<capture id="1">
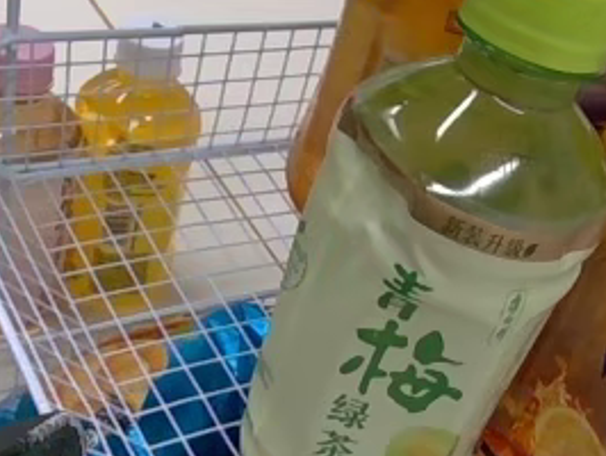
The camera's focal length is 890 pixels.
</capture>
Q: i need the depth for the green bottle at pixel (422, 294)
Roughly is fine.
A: 0.18 meters from the camera.
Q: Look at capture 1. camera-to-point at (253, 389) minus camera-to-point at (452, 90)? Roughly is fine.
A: 0.06 meters, approximately.
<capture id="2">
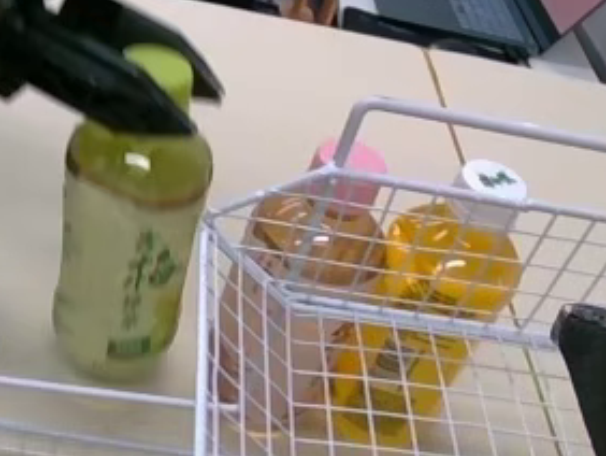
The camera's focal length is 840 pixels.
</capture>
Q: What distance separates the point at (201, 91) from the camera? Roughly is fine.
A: The depth is 0.35 meters.
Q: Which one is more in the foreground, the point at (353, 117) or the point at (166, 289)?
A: The point at (353, 117), it seems.
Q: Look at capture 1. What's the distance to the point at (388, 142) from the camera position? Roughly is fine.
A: Roughly 0.17 meters.
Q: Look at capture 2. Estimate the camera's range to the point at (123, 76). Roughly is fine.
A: 0.30 meters from the camera.
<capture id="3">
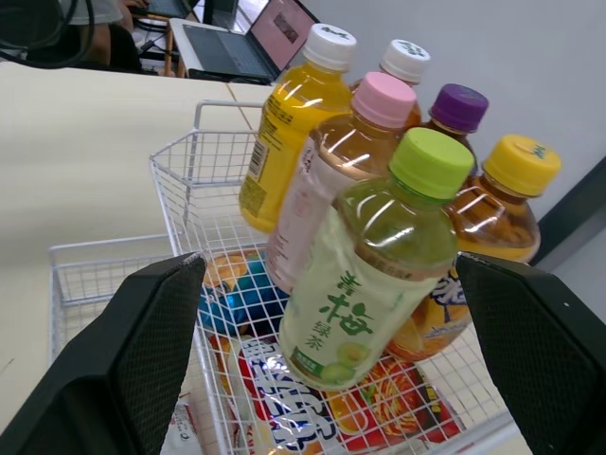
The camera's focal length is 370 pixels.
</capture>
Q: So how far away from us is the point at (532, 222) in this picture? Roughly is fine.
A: Looks like 0.19 meters.
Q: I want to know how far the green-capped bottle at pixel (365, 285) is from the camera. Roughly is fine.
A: 0.16 meters or so.
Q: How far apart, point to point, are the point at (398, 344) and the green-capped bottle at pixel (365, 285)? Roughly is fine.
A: Somewhere around 0.10 meters.
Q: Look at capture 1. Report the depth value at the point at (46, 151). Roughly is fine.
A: Around 0.35 meters.
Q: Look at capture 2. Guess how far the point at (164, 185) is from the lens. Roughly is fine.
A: Its depth is about 0.32 meters.
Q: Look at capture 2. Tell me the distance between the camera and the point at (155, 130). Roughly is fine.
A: Looks like 0.31 meters.
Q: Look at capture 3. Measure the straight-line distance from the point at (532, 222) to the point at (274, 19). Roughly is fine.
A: Looks like 1.24 meters.
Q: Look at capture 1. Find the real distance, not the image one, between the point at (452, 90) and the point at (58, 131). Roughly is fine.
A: 0.23 meters
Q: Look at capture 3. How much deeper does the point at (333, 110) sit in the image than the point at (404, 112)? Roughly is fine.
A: About 0.05 meters further away.
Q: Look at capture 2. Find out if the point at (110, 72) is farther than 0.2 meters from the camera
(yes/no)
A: Yes
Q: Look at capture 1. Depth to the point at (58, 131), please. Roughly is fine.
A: It's 0.37 meters away.
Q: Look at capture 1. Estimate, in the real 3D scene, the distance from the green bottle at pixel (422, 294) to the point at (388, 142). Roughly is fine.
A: roughly 0.03 meters
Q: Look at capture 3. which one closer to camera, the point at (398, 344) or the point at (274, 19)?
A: The point at (398, 344) is nearer.
